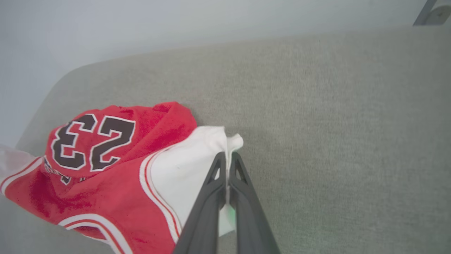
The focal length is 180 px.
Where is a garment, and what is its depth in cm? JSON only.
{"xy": [88, 198], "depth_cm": 21.0}
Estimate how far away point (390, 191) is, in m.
0.159
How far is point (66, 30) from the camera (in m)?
0.542
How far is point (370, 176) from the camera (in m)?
0.168
